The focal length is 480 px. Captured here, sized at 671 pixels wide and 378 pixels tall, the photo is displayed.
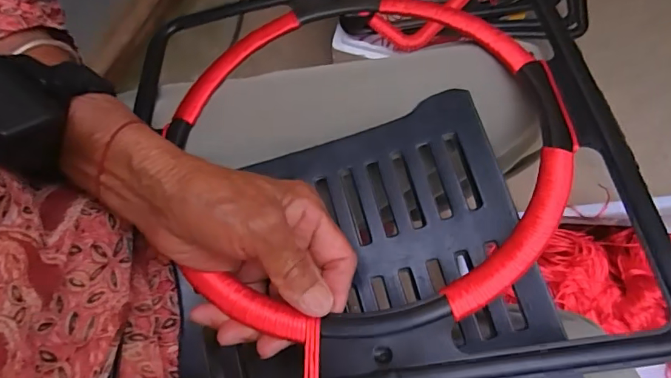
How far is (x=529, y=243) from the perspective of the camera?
0.26 metres

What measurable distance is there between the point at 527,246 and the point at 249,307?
0.16 metres

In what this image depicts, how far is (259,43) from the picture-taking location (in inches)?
14.92

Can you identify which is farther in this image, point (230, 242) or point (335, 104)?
point (335, 104)

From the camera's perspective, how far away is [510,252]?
256 mm

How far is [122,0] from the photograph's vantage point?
0.78 m

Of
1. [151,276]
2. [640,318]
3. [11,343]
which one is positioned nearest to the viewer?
[11,343]

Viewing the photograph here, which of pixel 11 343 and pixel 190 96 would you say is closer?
pixel 11 343

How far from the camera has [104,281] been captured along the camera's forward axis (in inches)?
10.61

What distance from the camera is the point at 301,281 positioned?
0.830 ft

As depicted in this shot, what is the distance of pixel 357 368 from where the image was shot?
24.2cm

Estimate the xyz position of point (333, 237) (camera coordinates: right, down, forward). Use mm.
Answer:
(-1, 28, 272)

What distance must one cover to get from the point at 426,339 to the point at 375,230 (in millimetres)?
91

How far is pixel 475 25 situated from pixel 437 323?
22.1 cm

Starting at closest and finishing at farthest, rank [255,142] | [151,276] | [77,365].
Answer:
[77,365] < [151,276] < [255,142]

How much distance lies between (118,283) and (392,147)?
0.19 metres

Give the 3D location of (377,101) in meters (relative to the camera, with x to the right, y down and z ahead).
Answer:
(0.031, -0.064, 0.345)

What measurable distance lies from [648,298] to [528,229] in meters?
0.49

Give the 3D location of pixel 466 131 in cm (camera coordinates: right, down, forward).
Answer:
(8.9, -3.9, 31.8)

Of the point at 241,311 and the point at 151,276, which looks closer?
the point at 241,311

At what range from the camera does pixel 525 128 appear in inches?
13.11

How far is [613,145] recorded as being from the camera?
28.2cm

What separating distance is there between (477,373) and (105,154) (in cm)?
22.4
